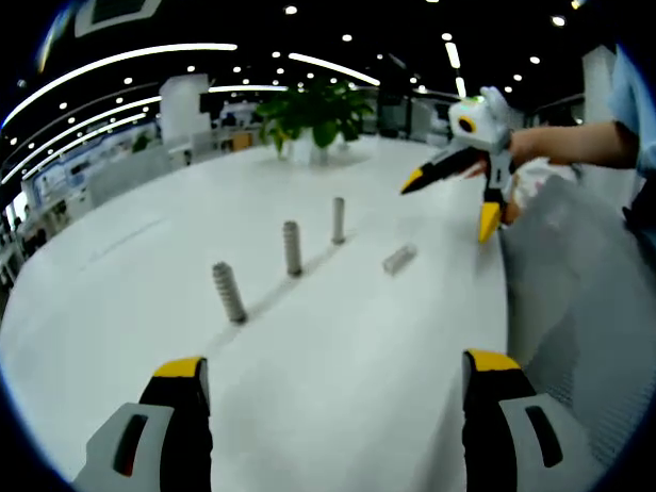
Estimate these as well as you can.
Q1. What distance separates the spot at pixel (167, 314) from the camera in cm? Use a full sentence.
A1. The spot at pixel (167, 314) appears at a camera distance of 17.6 centimetres.

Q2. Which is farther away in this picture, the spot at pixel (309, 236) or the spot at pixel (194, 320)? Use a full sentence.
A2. Of the spot at pixel (309, 236) and the spot at pixel (194, 320), the one sitting further away is the spot at pixel (309, 236).

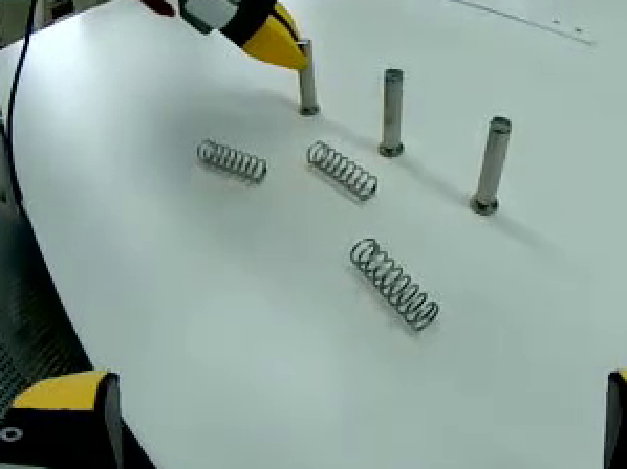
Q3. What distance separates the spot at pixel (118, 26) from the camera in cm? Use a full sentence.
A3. The spot at pixel (118, 26) appears at a camera distance of 55.9 centimetres.

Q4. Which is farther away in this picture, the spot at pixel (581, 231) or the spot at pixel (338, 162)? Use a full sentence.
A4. Of the spot at pixel (581, 231) and the spot at pixel (338, 162), the one sitting further away is the spot at pixel (338, 162).

